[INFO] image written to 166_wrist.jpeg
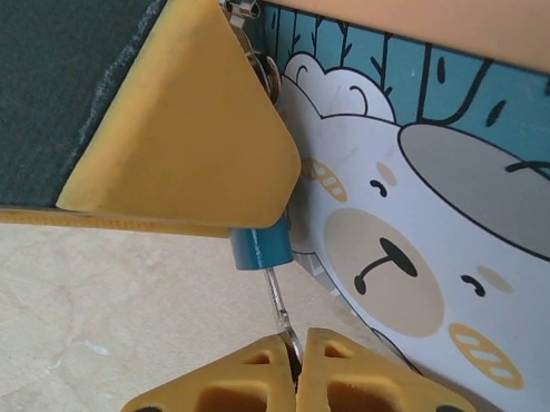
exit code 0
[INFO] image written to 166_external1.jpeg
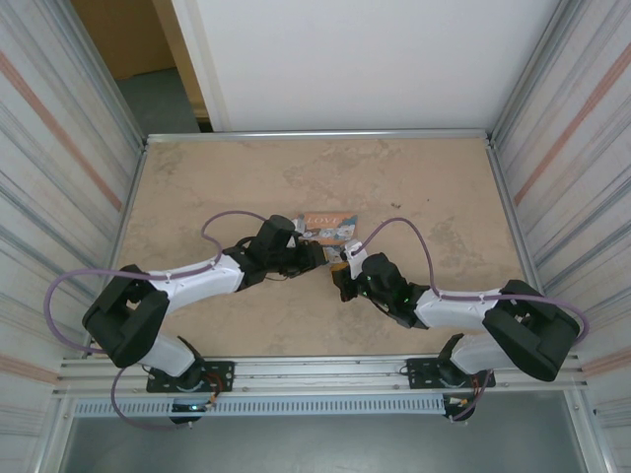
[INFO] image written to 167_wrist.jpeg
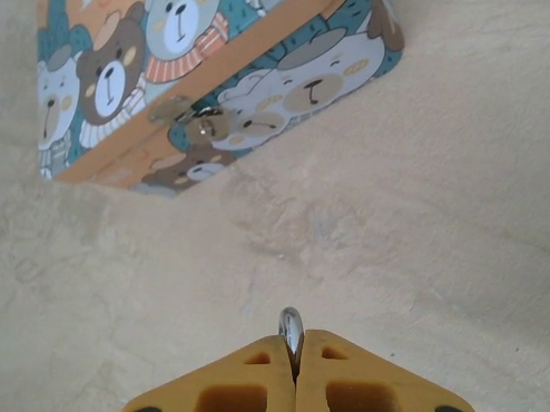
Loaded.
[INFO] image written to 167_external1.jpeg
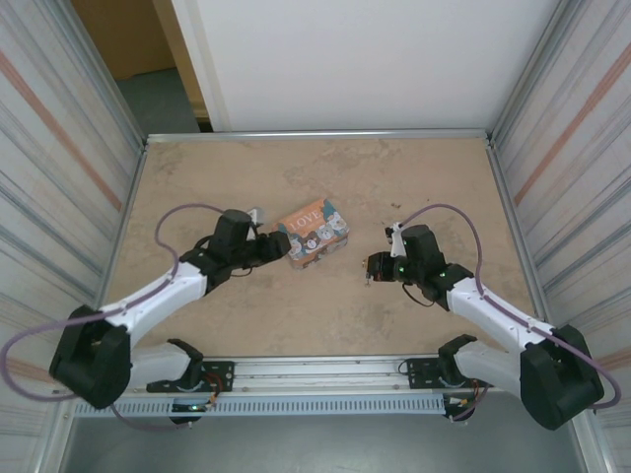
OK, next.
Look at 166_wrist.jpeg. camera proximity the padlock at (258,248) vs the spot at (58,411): The padlock at (258,248)
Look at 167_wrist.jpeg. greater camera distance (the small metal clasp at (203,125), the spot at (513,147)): The small metal clasp at (203,125)
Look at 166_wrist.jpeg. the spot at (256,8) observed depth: 8 cm
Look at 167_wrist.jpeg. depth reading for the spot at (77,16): 22 cm
